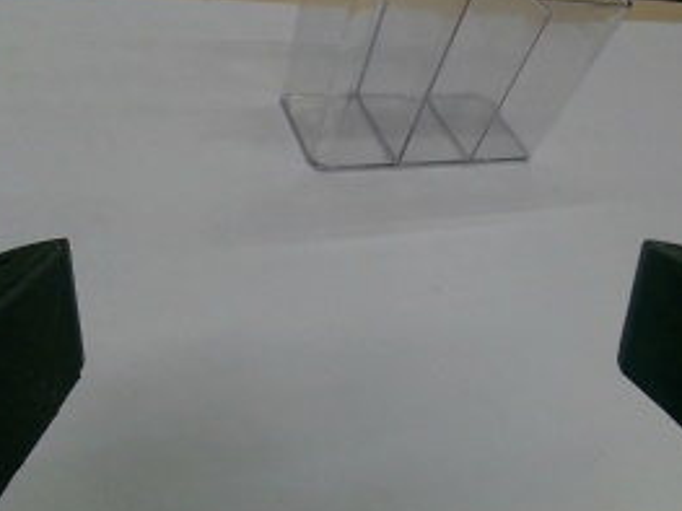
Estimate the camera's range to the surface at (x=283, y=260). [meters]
0.217 m
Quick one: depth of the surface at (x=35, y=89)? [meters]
0.246 m
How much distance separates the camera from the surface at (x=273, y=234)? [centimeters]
22.5 cm
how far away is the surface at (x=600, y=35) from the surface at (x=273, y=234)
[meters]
0.169 m
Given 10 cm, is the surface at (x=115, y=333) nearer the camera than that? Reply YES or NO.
NO
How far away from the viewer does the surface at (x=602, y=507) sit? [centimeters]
18.4 cm
